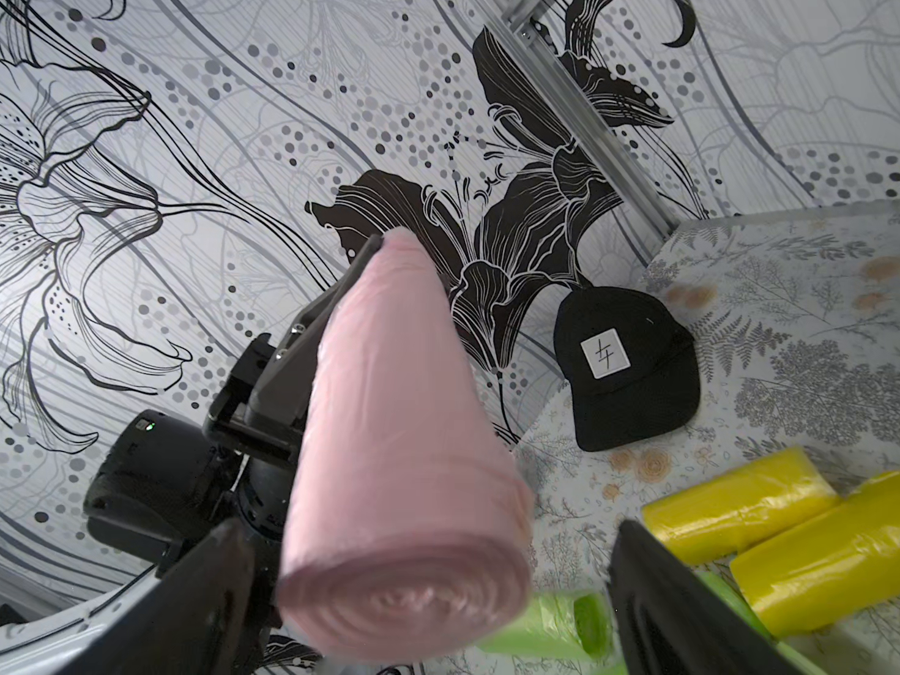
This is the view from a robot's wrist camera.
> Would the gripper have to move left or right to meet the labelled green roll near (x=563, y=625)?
Right
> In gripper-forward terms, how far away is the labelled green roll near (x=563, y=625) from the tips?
154 millimetres
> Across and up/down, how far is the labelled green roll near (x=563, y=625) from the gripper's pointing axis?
121 millimetres right, then 322 millimetres down
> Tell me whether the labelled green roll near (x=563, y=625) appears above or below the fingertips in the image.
Below
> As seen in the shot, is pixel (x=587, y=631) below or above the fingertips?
Below
